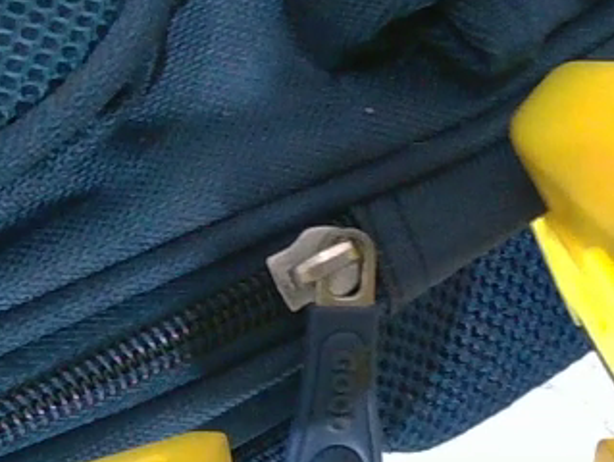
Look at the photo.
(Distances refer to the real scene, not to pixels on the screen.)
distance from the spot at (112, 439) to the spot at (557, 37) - 11.4 cm
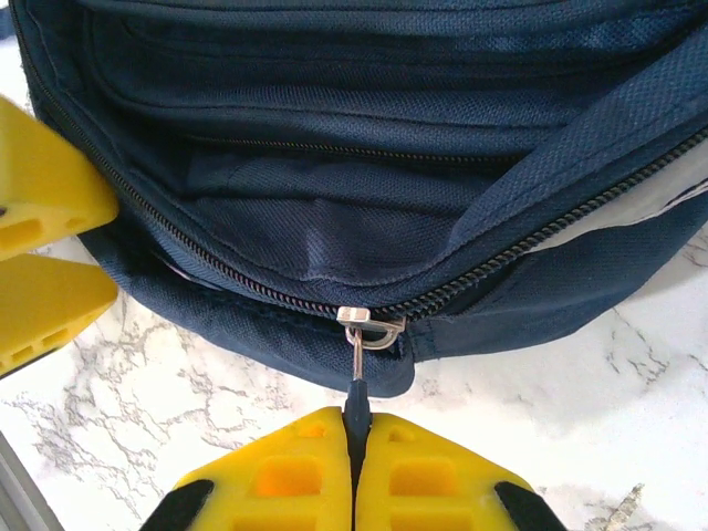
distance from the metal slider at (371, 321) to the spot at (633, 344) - 10.5 cm
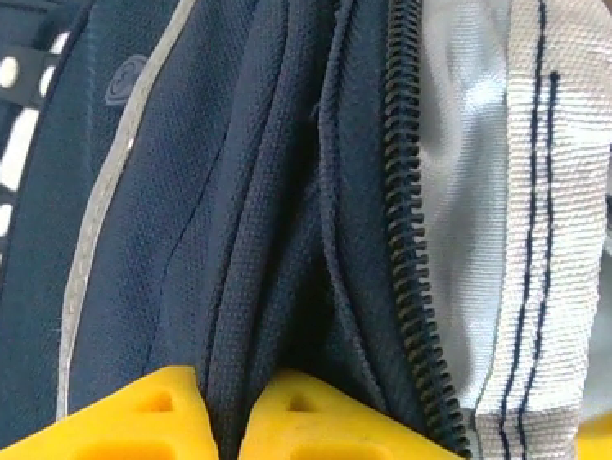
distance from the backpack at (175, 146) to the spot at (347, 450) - 6.0 cm
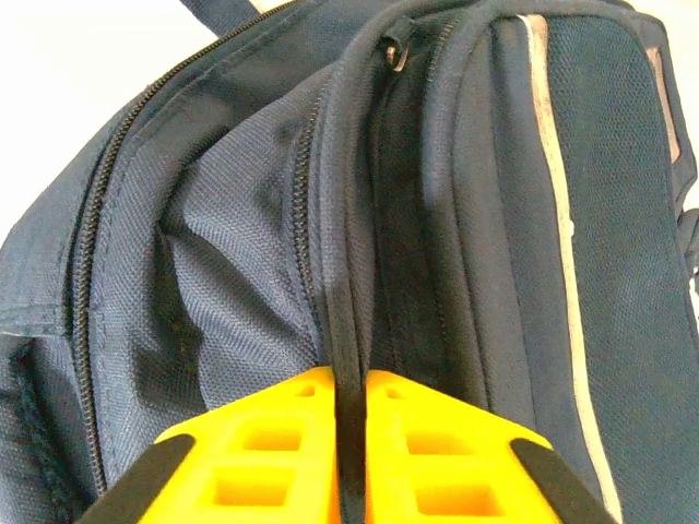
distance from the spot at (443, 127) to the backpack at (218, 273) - 6.2 cm
